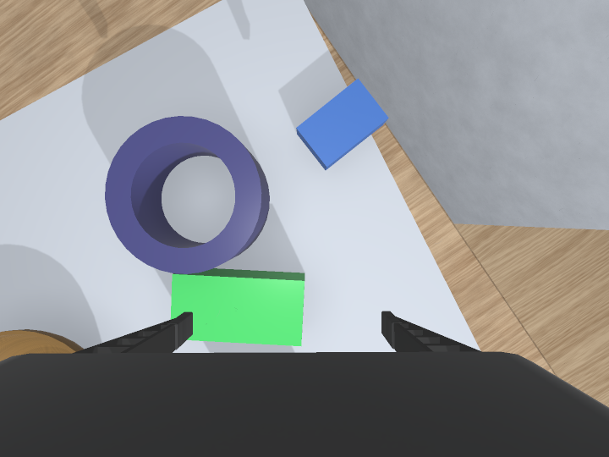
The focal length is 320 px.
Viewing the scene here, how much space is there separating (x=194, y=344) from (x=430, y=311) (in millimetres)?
209

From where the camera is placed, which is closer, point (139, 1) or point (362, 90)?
point (362, 90)

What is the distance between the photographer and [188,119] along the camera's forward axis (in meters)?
0.23

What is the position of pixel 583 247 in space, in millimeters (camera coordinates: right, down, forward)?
(1022, 70, 1171)

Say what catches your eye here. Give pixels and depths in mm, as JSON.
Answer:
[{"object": "block", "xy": [241, 305], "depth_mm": 246}]

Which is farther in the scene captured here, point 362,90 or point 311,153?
point 311,153

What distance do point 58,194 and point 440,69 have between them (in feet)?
2.43

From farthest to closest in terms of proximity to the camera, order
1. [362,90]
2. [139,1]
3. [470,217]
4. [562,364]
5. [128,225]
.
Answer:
[562,364]
[470,217]
[139,1]
[362,90]
[128,225]

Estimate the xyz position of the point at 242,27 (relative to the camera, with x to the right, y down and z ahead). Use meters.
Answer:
(-0.053, -0.172, 0.273)

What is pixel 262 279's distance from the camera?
24.5 centimetres

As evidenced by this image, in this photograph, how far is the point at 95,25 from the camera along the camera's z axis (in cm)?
27.5

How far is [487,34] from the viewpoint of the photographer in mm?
539

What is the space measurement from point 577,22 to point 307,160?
0.42 meters

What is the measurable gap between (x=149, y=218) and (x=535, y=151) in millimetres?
676

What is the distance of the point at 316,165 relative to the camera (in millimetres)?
276

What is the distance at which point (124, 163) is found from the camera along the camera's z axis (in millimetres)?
231

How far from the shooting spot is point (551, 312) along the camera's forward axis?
1.18 metres

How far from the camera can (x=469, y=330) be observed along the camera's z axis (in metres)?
0.28
